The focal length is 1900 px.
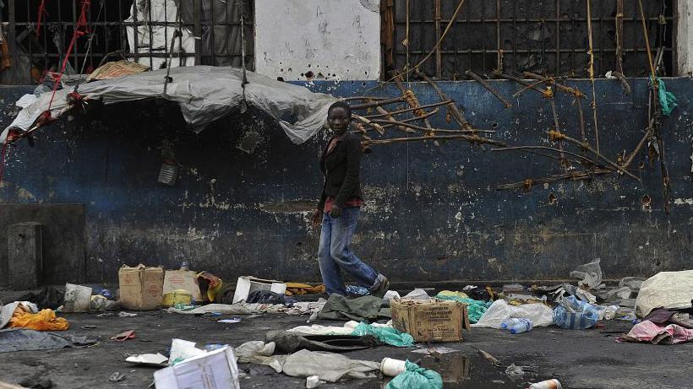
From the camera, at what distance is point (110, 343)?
14.6 metres

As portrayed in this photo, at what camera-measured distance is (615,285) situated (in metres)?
21.0

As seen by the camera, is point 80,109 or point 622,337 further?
point 80,109

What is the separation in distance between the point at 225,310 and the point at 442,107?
4.24m

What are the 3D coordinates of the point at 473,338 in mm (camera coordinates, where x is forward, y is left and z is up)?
(15086, -1011, -1149)

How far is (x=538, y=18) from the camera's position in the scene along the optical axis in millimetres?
21531

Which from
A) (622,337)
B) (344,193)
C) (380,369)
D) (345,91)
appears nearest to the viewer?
(380,369)

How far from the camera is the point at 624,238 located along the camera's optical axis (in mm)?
21297

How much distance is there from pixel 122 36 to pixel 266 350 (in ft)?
30.2

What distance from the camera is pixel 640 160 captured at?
21234 mm

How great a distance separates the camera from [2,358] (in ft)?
43.3

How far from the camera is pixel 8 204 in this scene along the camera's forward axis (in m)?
20.9

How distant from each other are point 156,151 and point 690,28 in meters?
6.09

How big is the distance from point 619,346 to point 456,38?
7.89 metres

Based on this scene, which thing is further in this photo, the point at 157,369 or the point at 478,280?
the point at 478,280

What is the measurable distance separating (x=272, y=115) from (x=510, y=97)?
129 inches

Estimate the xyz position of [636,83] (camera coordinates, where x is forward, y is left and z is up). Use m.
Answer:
(21.08, -3.22, 1.24)

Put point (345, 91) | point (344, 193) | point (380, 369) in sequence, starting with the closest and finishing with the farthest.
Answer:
point (380, 369), point (344, 193), point (345, 91)

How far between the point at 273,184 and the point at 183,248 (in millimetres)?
1228

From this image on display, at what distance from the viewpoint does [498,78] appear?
21359 millimetres

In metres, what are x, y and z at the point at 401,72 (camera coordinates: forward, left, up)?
(21.48, -0.63, 1.38)

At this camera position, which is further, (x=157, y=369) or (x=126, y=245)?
(x=126, y=245)

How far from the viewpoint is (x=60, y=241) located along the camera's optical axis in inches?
827
